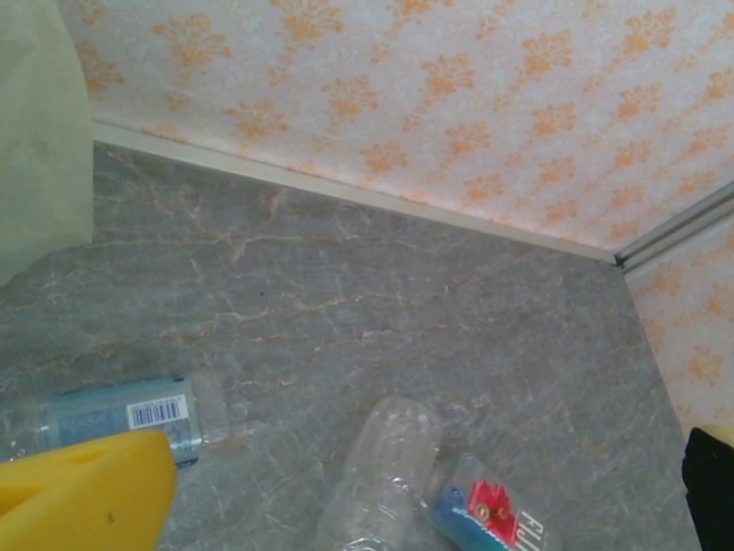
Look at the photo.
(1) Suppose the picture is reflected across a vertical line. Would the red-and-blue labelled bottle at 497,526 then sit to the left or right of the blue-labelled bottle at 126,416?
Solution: left
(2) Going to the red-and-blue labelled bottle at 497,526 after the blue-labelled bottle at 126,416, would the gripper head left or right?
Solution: right
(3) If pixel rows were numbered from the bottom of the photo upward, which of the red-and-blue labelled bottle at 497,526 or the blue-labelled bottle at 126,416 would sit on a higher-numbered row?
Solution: the blue-labelled bottle
